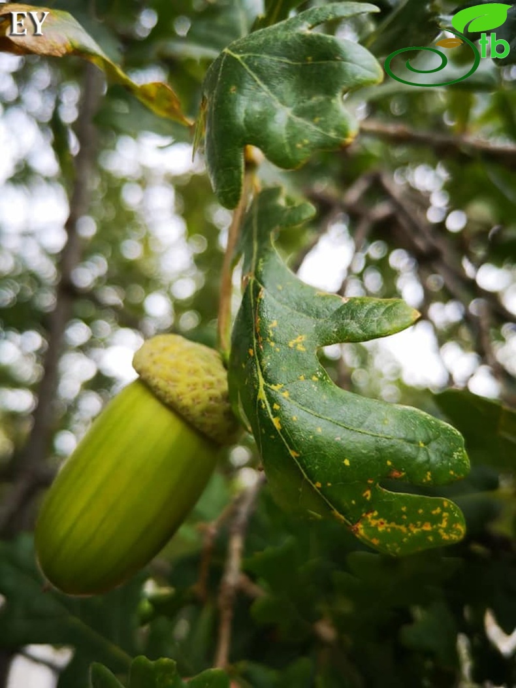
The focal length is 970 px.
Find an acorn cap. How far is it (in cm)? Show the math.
Position in the image: (189, 384)
Edge pixels: (149, 340), (236, 436)
Apparent span = √((236 − 149)² + (436 − 340)²) = 130 px
Real span ≈ 1.5 cm
Distance = focal length × real span ÷ apparent span = 970 × 1.5 ÷ 130 = 11.2 cm
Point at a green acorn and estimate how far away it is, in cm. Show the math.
Position in the image: (136, 468)
Edge pixels: (62, 590), (210, 349)
Apparent span = √((210 − 62)² + (590 − 349)²) = 283 px
Real span ≈ 3.2 cm
Distance = focal length × real span ÷ apparent span = 970 × 3.2 ÷ 283 = 11.0 cm
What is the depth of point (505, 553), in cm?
13.0
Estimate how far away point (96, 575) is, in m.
0.109
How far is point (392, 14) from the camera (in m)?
0.113
